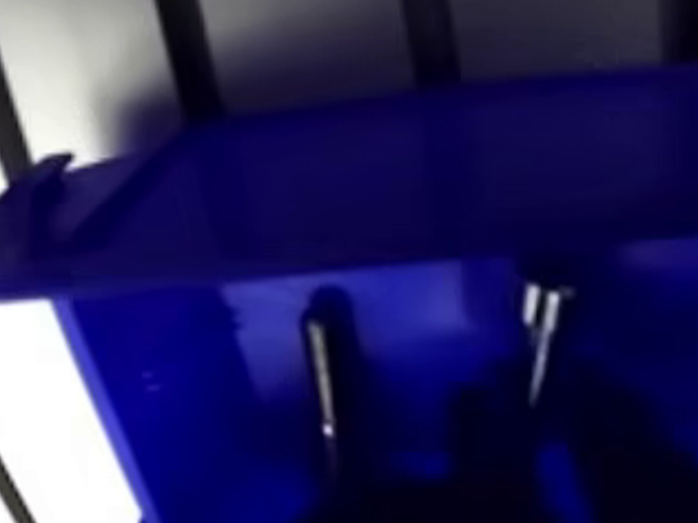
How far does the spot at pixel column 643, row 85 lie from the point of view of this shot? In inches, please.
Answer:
5.7 in.
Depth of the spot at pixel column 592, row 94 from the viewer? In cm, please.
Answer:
14.6 cm.
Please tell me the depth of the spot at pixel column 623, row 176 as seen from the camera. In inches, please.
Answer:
4.3 in.
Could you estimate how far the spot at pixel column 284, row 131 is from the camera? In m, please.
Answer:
0.158 m.
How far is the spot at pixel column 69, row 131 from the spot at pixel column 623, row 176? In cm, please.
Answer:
12.7 cm.
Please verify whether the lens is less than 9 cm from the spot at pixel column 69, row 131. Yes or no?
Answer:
No.
